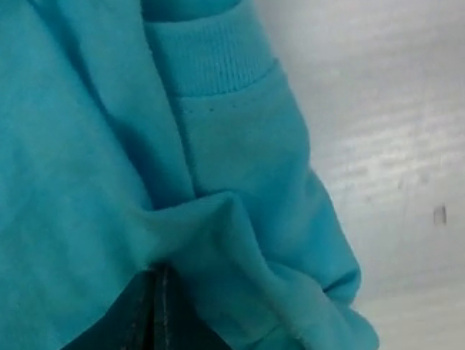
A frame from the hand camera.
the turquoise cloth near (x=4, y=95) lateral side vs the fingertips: left
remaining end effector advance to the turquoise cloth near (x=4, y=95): 1.1 in
